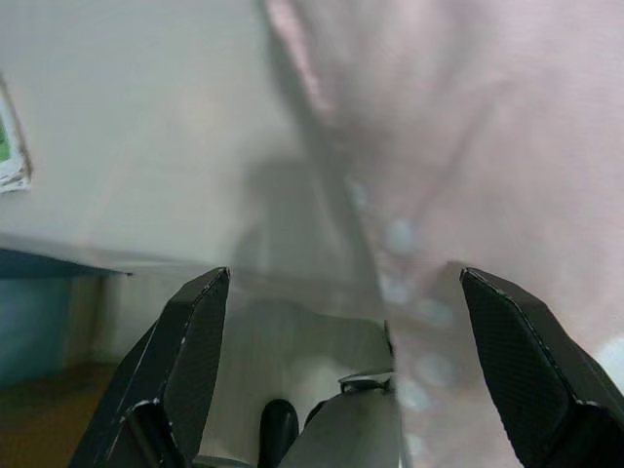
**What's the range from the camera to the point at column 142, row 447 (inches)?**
2.6 inches.

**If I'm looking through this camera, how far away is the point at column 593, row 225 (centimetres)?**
9.7 centimetres.

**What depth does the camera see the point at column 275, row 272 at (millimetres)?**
271 millimetres.

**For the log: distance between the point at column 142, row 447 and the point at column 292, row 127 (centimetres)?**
24.0 centimetres.

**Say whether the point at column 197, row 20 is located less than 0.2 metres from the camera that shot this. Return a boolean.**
False

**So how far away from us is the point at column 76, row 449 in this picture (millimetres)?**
63 millimetres.

